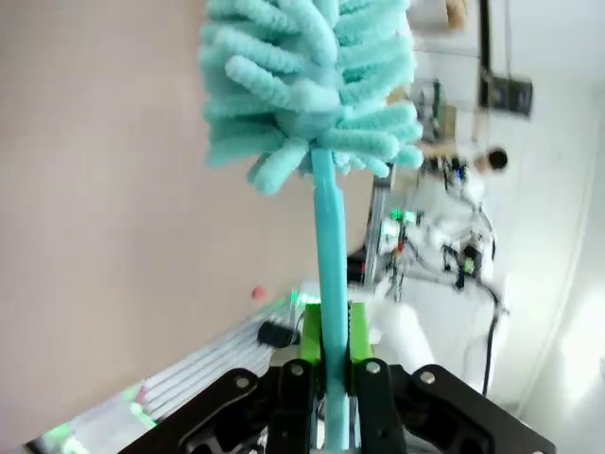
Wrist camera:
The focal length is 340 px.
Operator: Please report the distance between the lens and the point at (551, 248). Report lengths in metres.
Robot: The distance from the camera to the point at (551, 248) is 2.932 m.
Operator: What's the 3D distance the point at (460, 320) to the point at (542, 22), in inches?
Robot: The estimated distance from the point at (542, 22) to the point at (460, 320) is 136.3 in.
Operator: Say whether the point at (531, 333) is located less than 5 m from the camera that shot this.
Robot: yes
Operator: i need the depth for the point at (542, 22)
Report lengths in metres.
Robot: The distance from the camera to the point at (542, 22) is 2.464 m.
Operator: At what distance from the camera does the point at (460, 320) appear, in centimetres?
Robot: Along the camera's viewing axis, the point at (460, 320) is 353.5 cm out.
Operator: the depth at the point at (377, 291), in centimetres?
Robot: The point at (377, 291) sits 221.3 cm from the camera.
